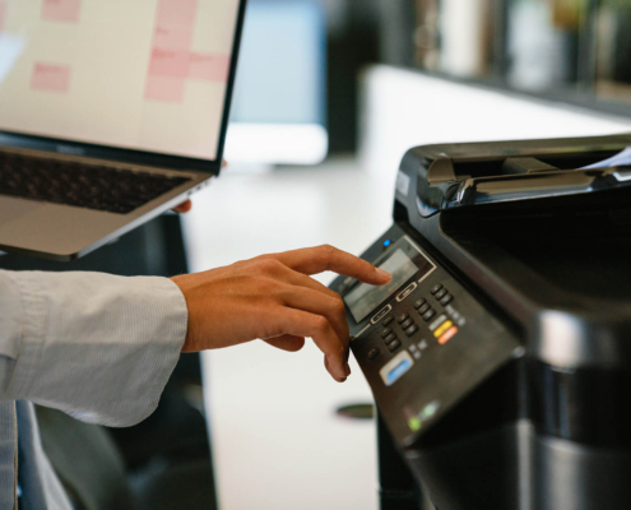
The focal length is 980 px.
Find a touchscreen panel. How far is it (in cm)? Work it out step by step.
Pixel: (399, 272)
Endpoints: (351, 313), (420, 251)
Size in the image = √((420 − 351)² + (313 − 251)²) = 93 px
True size ≈ 8.5 cm
Depth = focal length × true size / size in the image = 980 × 8.5 / 93 = 89.6 cm
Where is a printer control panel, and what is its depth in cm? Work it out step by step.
Pixel: (421, 335)
Endpoints: (385, 233), (446, 409)
Size in the image = √((446 − 385)² + (409 − 233)²) = 186 px
True size ≈ 14.7 cm
Depth = focal length × true size / size in the image = 980 × 14.7 / 186 = 77.5 cm
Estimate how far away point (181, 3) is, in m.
1.235
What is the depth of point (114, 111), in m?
1.268
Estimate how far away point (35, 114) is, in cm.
131.7
